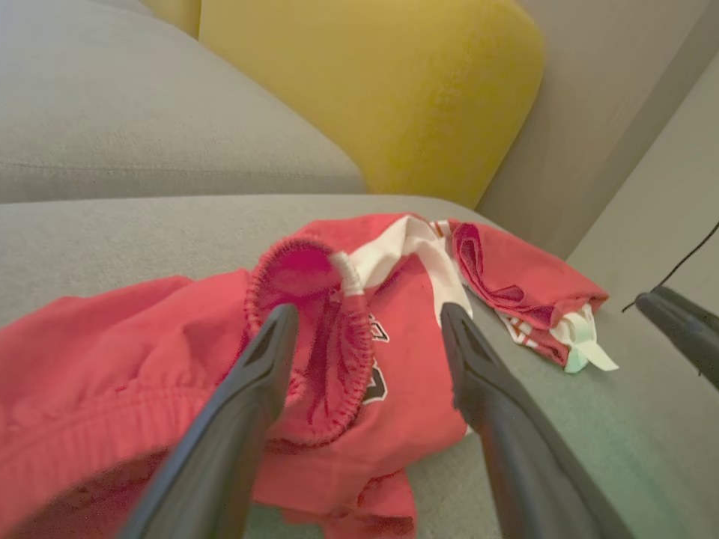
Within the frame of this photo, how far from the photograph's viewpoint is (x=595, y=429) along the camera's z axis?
0.252 m

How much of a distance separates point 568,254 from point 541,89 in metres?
0.441

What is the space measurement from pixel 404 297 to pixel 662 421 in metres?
0.274

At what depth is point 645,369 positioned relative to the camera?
1.173ft

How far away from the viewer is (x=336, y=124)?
2.575 feet

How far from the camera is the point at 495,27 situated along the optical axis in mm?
593

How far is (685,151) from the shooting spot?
0.791 metres

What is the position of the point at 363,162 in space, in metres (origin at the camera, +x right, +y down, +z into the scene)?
(0.008, -0.212, 0.739)

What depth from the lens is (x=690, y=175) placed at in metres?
0.788

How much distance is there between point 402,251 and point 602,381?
0.755 ft

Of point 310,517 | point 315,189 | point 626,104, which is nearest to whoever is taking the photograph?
point 310,517

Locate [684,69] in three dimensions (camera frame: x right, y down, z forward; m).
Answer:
(0.608, -0.376, 0.660)

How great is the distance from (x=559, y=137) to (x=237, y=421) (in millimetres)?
871

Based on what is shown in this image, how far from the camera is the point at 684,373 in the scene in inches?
15.42

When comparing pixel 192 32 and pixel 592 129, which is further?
pixel 192 32

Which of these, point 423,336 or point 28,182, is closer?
point 423,336

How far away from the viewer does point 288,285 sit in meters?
0.152

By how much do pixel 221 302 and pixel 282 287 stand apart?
0.080 ft

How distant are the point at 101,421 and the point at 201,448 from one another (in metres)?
0.054

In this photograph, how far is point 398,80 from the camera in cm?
66.1

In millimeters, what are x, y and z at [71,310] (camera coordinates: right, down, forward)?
(-104, 15, 131)

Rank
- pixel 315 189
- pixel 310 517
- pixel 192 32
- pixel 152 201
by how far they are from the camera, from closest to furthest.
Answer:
pixel 310 517 → pixel 152 201 → pixel 315 189 → pixel 192 32

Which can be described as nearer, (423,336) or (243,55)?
(423,336)
